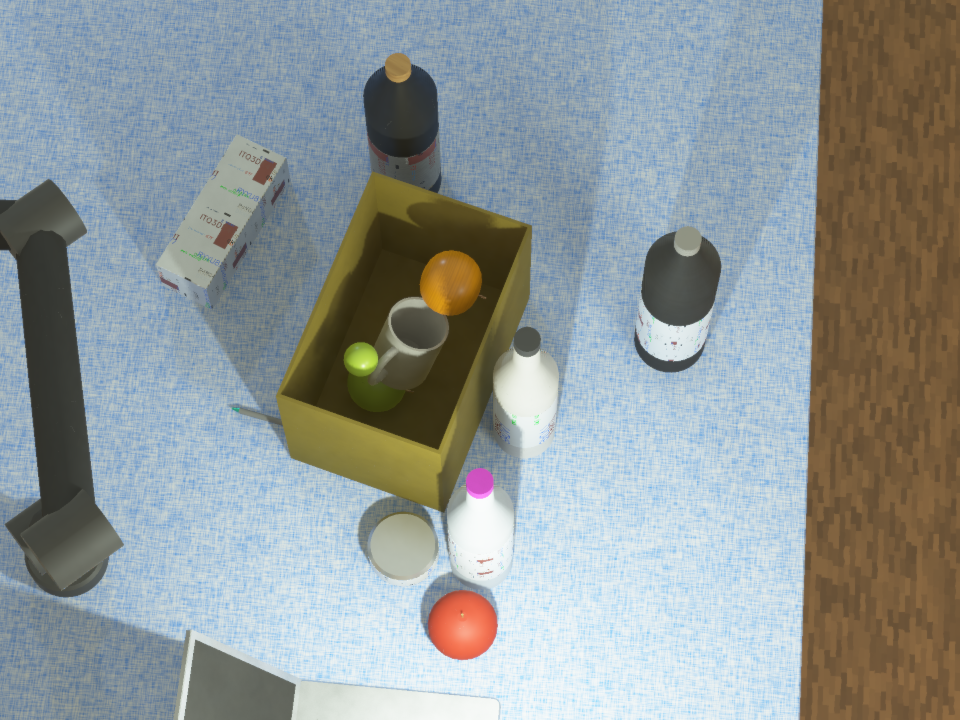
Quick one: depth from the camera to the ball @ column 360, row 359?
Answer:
That's 2.82 m.
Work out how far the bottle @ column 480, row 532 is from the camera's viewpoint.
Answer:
I'd say 2.73 m.
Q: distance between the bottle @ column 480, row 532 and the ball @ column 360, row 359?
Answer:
That's roughly 0.25 m.
